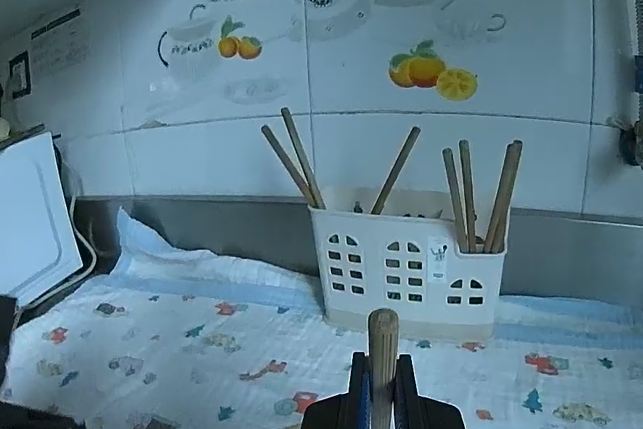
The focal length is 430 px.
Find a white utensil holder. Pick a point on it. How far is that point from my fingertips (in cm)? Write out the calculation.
Where the fingertips would meet: at (379, 377), depth ≈ 12.9 cm
White utensil holder: at (390, 260), depth ≈ 42.3 cm
Ahead = object depth - fingertip depth = 42.3 - 12.9 = 29.4 cm
Right of the fingertips ≈ 1.4 cm
Down from the fingertips ≈ -3.4 cm
Straight-line distance = √(ahead² + right² + down²) = √(29.4² + 1.4² + (-3.4)²) = 29.6 cm
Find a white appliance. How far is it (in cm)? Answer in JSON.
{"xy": [15, 238], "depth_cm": 48.5}
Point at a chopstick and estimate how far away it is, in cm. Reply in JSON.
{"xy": [390, 181], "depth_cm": 37.9}
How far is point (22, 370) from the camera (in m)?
0.389
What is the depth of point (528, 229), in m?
0.481
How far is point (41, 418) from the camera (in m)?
0.202
